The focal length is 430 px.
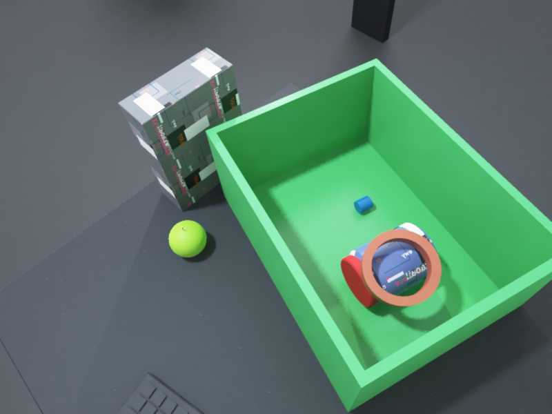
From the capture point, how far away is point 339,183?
763 millimetres

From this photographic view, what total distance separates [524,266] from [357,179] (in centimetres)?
30.0

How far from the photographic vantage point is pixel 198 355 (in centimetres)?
61.8

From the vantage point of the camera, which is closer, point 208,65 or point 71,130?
point 208,65

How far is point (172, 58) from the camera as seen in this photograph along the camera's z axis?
1966mm

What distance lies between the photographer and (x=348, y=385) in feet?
1.579

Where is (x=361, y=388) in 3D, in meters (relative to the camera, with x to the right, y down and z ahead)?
(0.085, 0.182, 0.428)

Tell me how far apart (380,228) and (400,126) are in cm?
16.8

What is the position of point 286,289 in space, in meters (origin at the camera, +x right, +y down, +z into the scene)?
(0.015, 0.112, 0.583)

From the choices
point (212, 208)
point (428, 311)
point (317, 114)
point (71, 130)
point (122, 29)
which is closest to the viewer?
point (428, 311)

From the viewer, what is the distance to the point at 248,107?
176.1 centimetres

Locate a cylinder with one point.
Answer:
(363, 204)

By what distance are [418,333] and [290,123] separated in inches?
14.57

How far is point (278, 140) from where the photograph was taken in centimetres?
70.3

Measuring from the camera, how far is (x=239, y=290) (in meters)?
0.668

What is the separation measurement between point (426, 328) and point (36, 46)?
2.230 meters

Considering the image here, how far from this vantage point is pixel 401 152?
0.720 meters

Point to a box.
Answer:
[183,123]

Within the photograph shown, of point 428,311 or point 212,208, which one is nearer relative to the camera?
point 428,311

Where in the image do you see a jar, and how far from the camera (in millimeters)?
[387,268], 581 millimeters
